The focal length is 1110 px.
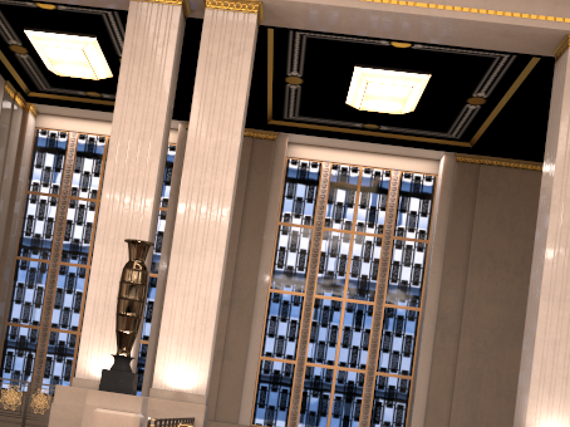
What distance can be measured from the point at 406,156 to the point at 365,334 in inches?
142

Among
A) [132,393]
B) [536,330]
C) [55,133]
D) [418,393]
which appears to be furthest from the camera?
[55,133]

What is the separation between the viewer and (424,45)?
54.1ft

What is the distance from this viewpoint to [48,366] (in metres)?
21.4

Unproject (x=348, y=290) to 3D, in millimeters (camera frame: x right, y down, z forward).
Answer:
(1229, 1521, 21787)

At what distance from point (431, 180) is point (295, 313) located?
147 inches

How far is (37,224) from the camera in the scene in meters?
21.9

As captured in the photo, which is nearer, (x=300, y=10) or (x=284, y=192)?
(x=300, y=10)

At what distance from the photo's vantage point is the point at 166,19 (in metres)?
15.0

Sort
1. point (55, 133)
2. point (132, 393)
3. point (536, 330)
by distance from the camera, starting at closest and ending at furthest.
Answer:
point (132, 393) < point (536, 330) < point (55, 133)

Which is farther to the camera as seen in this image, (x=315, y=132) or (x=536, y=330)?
(x=315, y=132)

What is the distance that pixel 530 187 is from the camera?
21526mm

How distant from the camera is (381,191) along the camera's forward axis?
22.2m

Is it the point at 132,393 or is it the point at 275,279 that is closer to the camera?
the point at 132,393

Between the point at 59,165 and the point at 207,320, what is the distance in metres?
8.93

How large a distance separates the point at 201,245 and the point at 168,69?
2402 millimetres

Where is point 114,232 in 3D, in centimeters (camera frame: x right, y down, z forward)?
(-224, 25, 1447)

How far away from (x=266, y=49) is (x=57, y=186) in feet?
22.4

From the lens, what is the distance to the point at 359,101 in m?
18.9

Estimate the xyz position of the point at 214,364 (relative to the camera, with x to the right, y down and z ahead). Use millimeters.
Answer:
(-1342, 2870, 20822)

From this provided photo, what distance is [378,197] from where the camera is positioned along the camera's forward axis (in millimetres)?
22127

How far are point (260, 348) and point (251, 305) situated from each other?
3.38 feet

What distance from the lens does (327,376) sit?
21.5 meters
